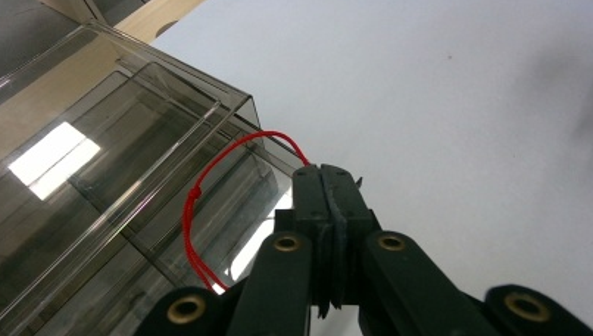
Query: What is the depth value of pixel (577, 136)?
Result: About 24.9 centimetres
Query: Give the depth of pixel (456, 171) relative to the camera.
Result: About 24.3 centimetres
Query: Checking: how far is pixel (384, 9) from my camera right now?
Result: About 35.0 centimetres
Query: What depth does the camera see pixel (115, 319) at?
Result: About 15.0 centimetres
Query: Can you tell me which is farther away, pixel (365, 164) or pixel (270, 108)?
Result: Pixel (270, 108)
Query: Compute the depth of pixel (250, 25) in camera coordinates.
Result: About 35.6 centimetres
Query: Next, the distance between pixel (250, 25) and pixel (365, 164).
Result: About 21.5 centimetres
